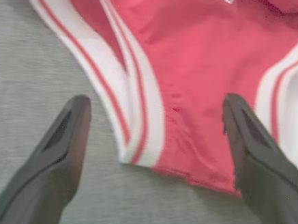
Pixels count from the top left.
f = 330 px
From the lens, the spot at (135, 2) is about 8.6 inches away.
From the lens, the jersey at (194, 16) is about 8.7 inches away.
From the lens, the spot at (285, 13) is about 9.7 inches away.
